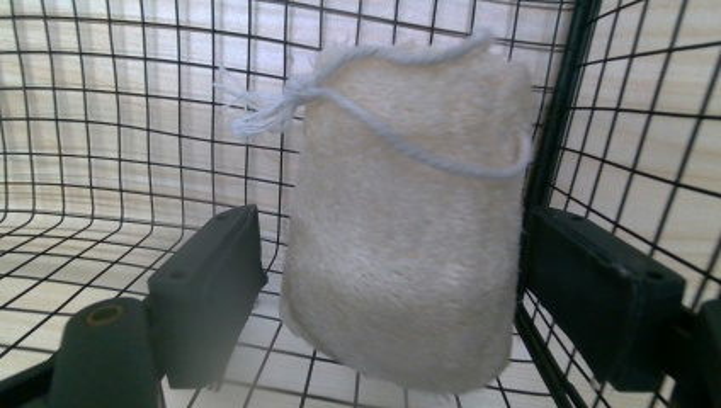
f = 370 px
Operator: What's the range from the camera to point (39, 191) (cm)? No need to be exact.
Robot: I'd estimate 16cm.
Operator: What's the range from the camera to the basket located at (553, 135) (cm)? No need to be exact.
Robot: I'd estimate 13cm.
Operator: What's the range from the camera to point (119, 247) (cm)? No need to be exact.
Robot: I'd estimate 16cm.
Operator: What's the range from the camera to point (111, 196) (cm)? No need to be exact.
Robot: I'd estimate 15cm.
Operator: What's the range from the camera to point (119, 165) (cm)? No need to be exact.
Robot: I'd estimate 15cm.
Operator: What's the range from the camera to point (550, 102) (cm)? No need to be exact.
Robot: I'd estimate 13cm.
